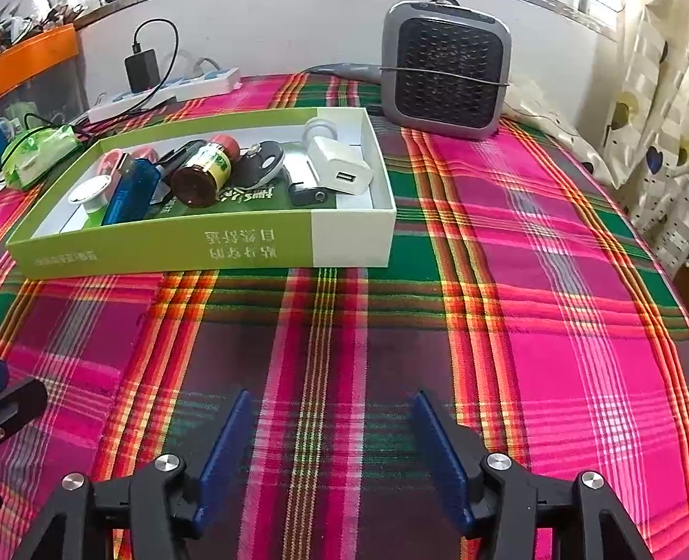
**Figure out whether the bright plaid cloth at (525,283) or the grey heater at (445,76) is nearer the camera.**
Looks like the bright plaid cloth.

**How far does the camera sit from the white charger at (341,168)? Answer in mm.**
About 197 millimeters from the camera.

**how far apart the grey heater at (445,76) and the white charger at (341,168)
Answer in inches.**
The distance is about 6.2 inches.

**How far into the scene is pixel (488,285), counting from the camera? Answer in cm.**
16.6 centimeters or so.

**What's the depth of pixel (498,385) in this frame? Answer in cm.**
That's 12.8 centimeters.

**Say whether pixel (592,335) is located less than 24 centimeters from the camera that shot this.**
Yes

